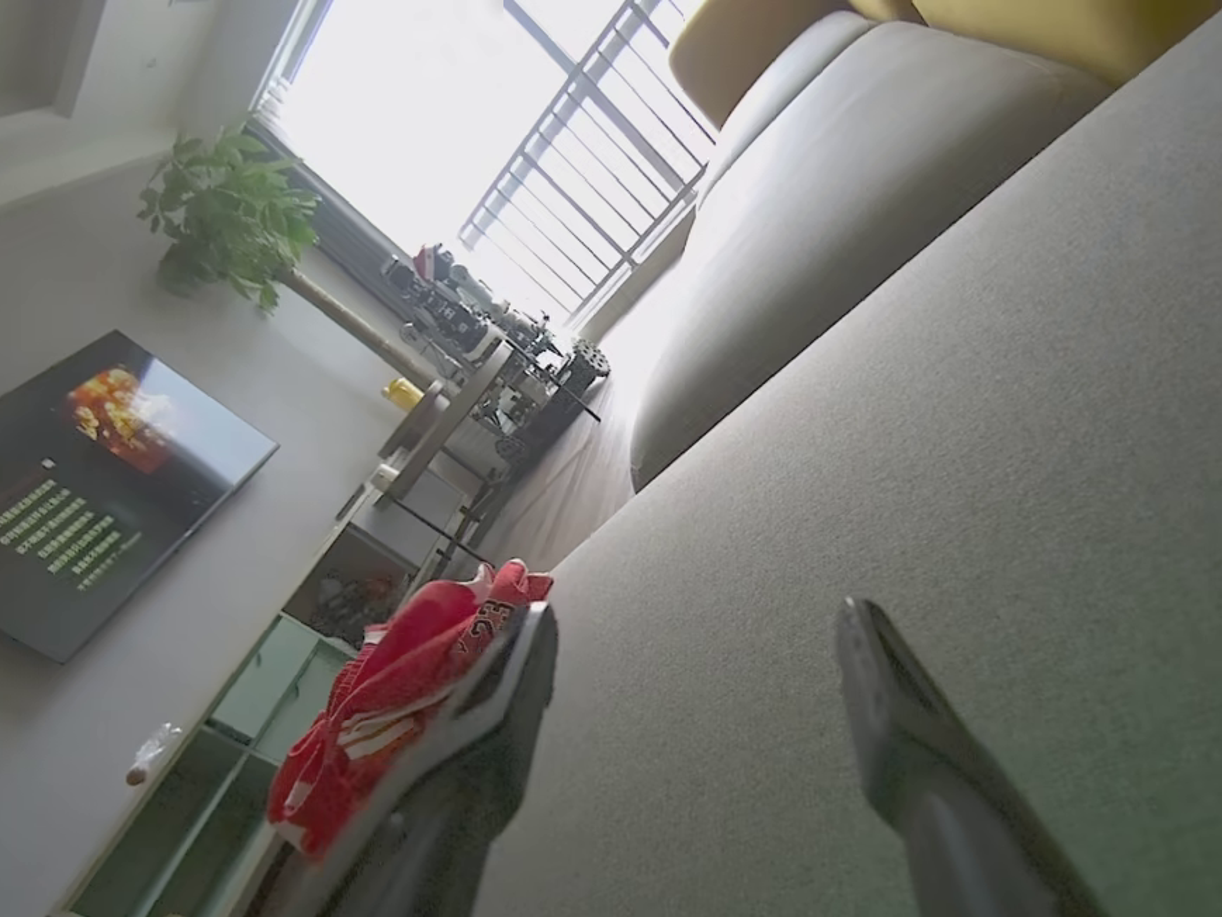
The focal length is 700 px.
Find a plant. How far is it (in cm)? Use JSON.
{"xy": [225, 211], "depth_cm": 299.6}
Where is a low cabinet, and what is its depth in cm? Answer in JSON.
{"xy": [204, 800], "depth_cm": 191.8}
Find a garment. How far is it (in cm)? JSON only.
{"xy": [387, 696], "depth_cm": 51.2}
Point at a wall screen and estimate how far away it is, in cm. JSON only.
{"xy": [49, 487], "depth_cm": 214.7}
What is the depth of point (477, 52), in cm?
328.2
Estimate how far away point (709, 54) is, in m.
2.35
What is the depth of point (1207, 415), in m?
0.19
